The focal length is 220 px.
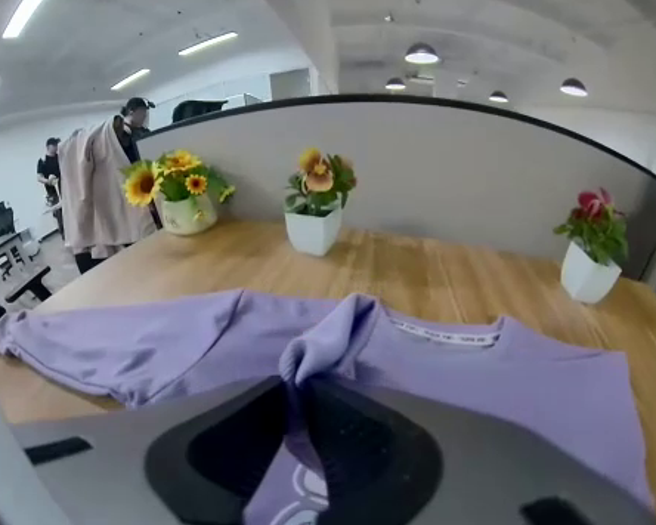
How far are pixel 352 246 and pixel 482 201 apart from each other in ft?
1.071

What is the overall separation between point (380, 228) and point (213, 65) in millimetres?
5569

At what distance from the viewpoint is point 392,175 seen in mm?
441

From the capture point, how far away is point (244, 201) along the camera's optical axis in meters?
0.494

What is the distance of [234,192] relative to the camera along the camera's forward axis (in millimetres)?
485

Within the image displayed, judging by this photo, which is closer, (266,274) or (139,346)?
(139,346)

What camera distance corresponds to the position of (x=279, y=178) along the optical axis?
0.464 meters

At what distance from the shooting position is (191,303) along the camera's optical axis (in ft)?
0.766

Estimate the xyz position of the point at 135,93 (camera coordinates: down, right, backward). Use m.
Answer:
(-4.177, -4.484, -3.369)

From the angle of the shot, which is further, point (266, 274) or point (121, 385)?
point (266, 274)

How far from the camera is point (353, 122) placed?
39.9 cm

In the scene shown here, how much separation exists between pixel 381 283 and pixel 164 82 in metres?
6.402

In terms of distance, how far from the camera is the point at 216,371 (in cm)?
16.0

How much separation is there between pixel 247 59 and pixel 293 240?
536.2cm

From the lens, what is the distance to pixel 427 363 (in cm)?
17.6

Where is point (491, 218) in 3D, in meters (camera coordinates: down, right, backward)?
(-0.100, 0.374, -0.455)

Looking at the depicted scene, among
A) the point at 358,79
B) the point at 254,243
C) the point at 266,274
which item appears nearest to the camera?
the point at 266,274

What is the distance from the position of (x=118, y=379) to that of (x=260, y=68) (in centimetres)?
540.7

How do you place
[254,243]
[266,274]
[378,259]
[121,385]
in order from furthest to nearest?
[254,243]
[378,259]
[266,274]
[121,385]

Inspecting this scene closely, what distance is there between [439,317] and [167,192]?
49.3 centimetres

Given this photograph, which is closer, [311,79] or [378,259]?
[378,259]

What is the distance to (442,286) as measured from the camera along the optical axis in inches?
10.92

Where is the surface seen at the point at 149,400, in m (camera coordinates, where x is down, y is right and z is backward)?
(0.114, -0.141, -0.128)
